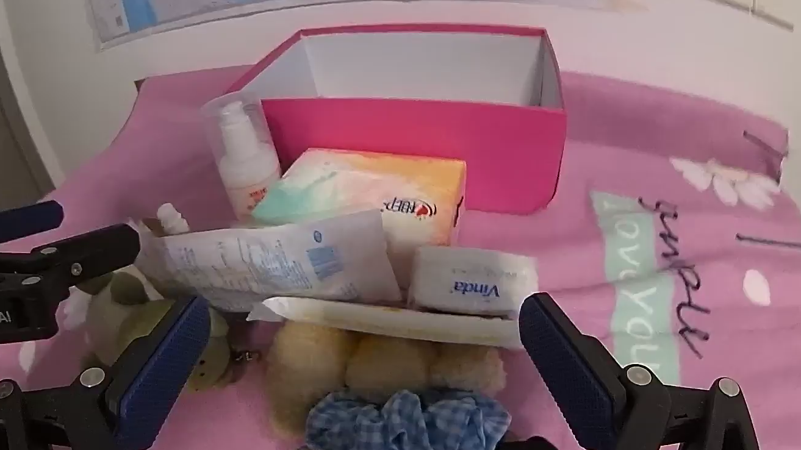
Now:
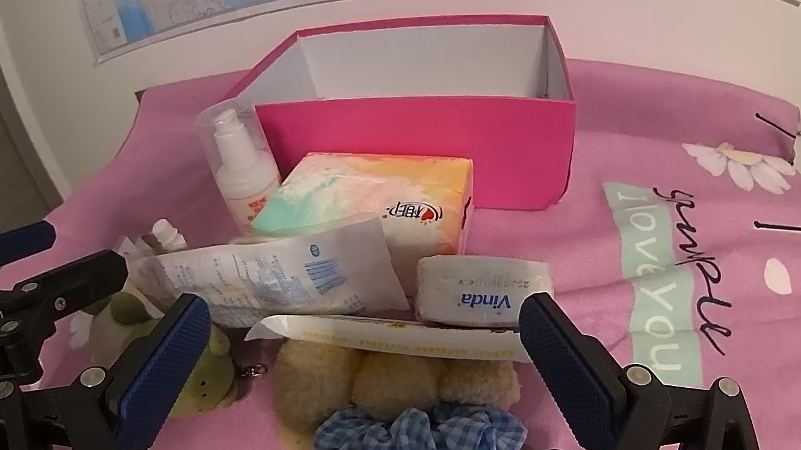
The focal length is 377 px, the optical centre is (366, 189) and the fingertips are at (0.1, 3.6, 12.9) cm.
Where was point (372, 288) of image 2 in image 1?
[367, 277]
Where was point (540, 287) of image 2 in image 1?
[529, 282]
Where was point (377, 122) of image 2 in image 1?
[377, 121]
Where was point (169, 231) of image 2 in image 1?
[173, 215]
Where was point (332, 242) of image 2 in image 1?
[333, 230]
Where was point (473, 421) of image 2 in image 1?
[461, 403]
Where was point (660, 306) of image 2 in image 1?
[640, 309]
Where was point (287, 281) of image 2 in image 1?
[288, 265]
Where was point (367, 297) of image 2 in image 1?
[362, 285]
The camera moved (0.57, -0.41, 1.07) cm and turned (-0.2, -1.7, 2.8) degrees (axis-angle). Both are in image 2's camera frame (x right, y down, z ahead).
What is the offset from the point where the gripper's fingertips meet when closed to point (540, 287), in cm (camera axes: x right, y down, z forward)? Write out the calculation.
Match in image 1: (529, 282)
Lens distortion: too large to triangulate
Depth: about 12.8 cm
Right of the camera: about 6.6 cm
Down from the camera: about 3.7 cm
From the fingertips = (right, down, depth) - fingertips = (6.6, 3.7, 12.8) - (0.1, 3.6, 12.9) = (6.5, 0.1, -0.1) cm
Between the fingers? no
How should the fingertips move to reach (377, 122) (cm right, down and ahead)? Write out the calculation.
Match in image 1: (377, 121)
Lens distortion: small
Without the rotation = (377, 121) rotated by (0.2, 1.7, -2.8) degrees = (385, 119)
Disparity in x = 385 - 377 = 8 px, too small to triangulate
Depth: about 25.2 cm
Right of the camera = (x - centre x) * depth / focal length = (377 - 366) * 25.2 / 377 = 0.7 cm
Down from the camera = (y - centre y) * depth / focal length = (122 - 189) * 25.2 / 377 = -4.5 cm
From the fingertips = (right, down, depth) - fingertips = (0.7, -4.5, 25.2) - (0.1, 3.6, 12.9) = (0.6, -8.1, 12.3) cm
Between the fingers? no
